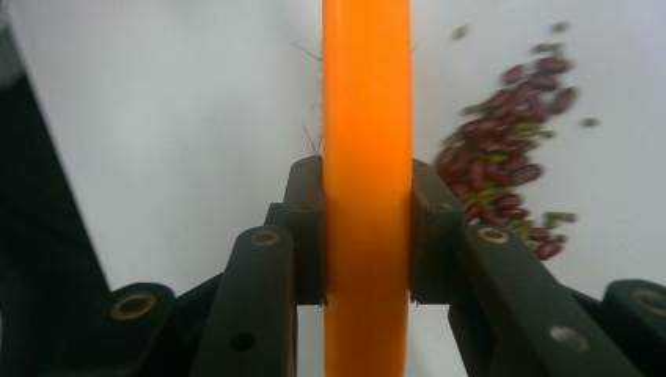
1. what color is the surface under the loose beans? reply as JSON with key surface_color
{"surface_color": "white"}
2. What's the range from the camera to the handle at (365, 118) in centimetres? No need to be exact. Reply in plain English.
The handle at (365, 118) lies at roughly 8cm from the camera.
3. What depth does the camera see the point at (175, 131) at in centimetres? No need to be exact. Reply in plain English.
The estimated depth of the point at (175, 131) from the camera is 20cm.
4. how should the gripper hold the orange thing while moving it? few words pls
Firmly, so it doesn't twist
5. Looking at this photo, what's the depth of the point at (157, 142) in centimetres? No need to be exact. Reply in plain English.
The distance from the camera to the point at (157, 142) is 20cm.
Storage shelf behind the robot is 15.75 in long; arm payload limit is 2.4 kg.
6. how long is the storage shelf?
The storage shelf is 15.75 in long.
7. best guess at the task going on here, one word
Sweeping
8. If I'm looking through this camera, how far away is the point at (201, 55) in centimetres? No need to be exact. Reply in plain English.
Measured from the camera, the point at (201, 55) is 21cm away.
